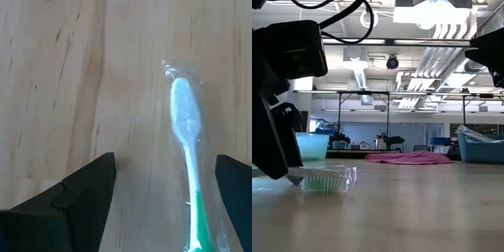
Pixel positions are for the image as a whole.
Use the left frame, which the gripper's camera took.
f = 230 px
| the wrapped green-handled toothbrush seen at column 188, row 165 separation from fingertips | 1.2 centimeters |
